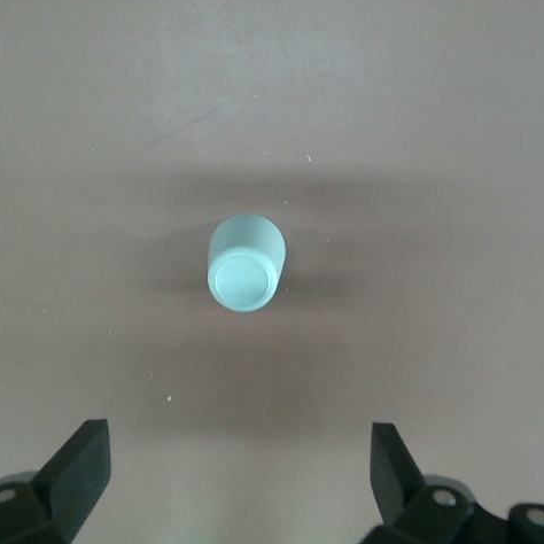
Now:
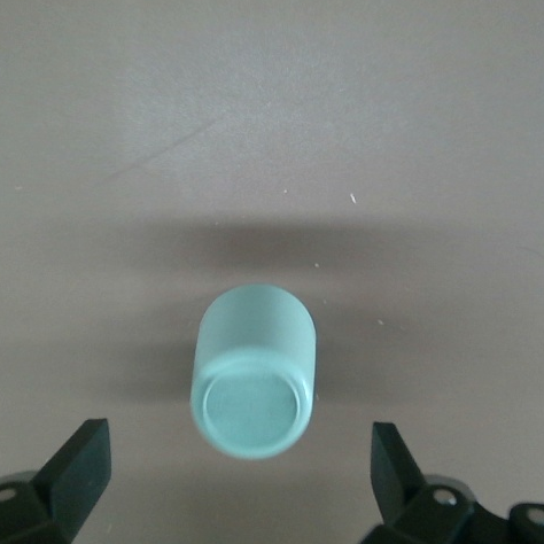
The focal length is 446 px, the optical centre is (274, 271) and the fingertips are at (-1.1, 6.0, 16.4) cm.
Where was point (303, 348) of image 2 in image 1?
[275, 250]
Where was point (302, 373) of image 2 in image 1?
[272, 263]
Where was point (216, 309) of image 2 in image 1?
[221, 228]
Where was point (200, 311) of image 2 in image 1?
[210, 231]
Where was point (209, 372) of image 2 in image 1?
[218, 260]
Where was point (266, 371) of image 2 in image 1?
[251, 260]
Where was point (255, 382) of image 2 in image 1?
[244, 266]
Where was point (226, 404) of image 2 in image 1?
[227, 279]
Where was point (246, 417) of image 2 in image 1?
[238, 286]
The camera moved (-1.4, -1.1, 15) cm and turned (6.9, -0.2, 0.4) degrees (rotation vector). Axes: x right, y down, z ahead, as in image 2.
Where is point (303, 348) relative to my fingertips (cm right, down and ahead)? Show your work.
In image 1: (275, 250)
Lens distortion: small
Without the rotation = (275, 250) rotated by (-6.9, 0.2, -0.4) degrees = (277, 304)
Parallax in y = 304 - 348 = -44 px
Pixels from centre = 304 - 271 = 33 px
Depth = (focal length × move down - pixels from centre × move ahead) / parallax = (446 × (-1.1) - 33 × 15) / (-44) = (-490.6 - 495) / (-44) = -985.6 / (-44) = 22.4 cm
Right of the camera = (x - centre x) × depth / focal length = (303 - 274) × 22.4 / 446 = 1.5 cm
Down from the camera = (y - centre y) × depth / focal length = (348 - 271) × 22.4 / 446 = 3.9 cm
Offset = (right, down, depth) - fingertips = (1.5, 3.9, 22.4) - (-1.1, 6.0, 16.4) = (2.6, -2.1, 6.0) cm
Is that point where the fingertips would close? no
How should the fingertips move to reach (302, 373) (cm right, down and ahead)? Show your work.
In image 1: (272, 263)
Lens distortion: small
Without the rotation = (272, 263) rotated by (-6.9, 0.2, -0.4) degrees = (274, 317)
Parallax in y = 317 - 373 = -56 px
Pixels from centre = 317 - 271 = 46 px
Depth = (focal length × move down - pixels from centre × move ahead) / parallax = (446 × (-1.1) - 46 × 15) / (-56) = (-490.6 - 690) / (-56) = -1180.6 / (-56) = 21.1 cm
Right of the camera = (x - centre x) × depth / focal length = (302 - 274) × 21.1 / 446 = 1.3 cm
Down from the camera = (y - centre y) × depth / focal length = (373 - 271) × 21.1 / 446 = 4.8 cm
Offset = (right, down, depth) - fingertips = (1.3, 4.8, 21.1) - (-1.1, 6.0, 16.4) = (2.4, -1.2, 4.7) cm
Is that point where the fingertips would close? no
